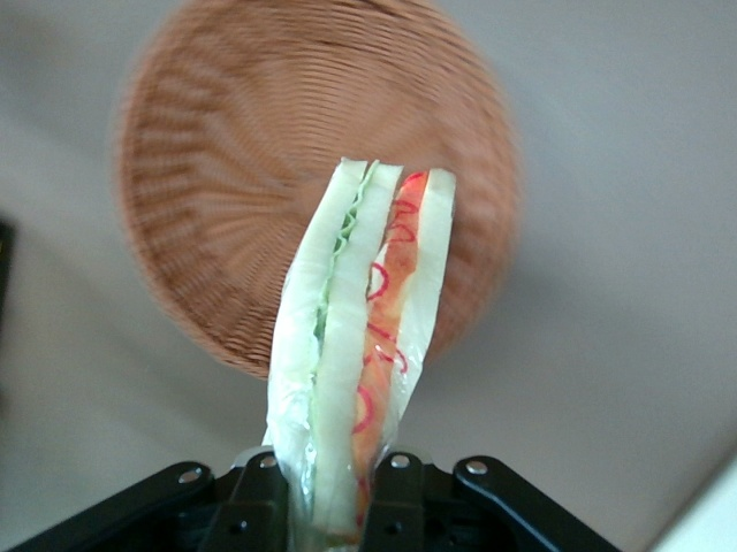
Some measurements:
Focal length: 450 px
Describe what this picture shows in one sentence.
A black gripper holds a plastic-wrapped item that looks like a hot dog or sandwich above a round woven basket on a pale grey surface.
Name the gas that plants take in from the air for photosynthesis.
Plants take in carbon dioxide for photosynthesis.
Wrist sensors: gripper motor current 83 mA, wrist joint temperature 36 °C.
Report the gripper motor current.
The gripper motor current is 83 mA.
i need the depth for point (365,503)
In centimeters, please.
The photo places point (365,503) at a depth of 11.0 centimetres.
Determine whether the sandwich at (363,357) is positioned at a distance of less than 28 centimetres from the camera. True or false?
True
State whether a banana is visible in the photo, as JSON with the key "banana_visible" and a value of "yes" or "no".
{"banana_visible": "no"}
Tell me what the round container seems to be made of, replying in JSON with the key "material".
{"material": "woven wicker"}
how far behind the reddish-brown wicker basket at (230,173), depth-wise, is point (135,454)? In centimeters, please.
The camera's distance to point (135,454) is greater than its distance to the reddish-brown wicker basket at (230,173) by 12.1 centimetres.
